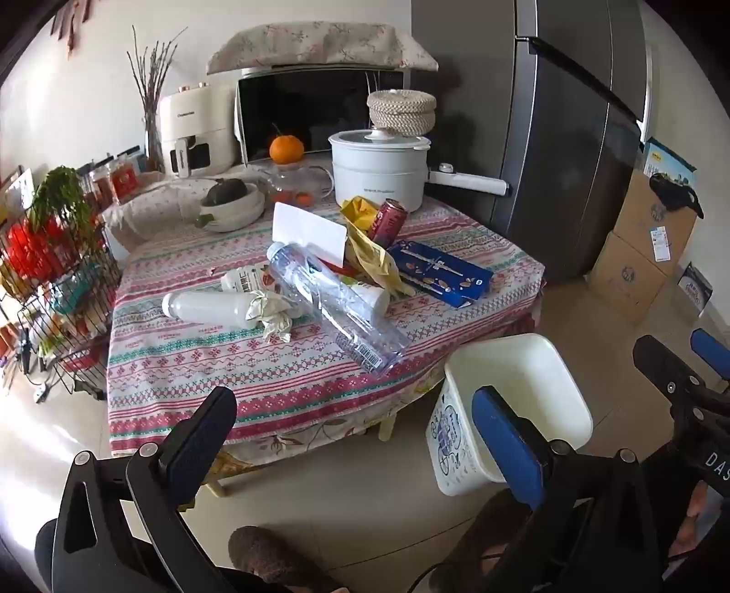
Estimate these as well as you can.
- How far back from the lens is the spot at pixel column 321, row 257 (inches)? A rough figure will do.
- 15 inches
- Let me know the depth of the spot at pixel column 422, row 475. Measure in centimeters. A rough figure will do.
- 51 centimeters
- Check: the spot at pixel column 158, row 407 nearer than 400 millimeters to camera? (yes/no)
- yes
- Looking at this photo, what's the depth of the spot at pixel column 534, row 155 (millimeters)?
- 515 millimeters
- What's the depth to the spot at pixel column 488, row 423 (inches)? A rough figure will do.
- 4 inches
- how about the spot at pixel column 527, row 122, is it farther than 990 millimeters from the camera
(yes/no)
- no
